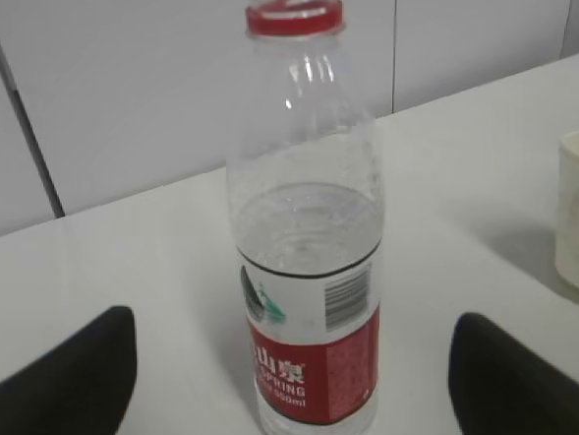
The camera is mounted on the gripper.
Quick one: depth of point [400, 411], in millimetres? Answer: 260 millimetres
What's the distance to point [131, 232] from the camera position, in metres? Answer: 0.426 metres
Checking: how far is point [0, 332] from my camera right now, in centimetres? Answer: 33.6 centimetres
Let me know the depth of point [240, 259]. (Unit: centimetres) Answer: 18.7 centimetres
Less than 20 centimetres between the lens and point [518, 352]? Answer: yes
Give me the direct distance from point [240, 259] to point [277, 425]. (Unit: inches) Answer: 3.7 inches
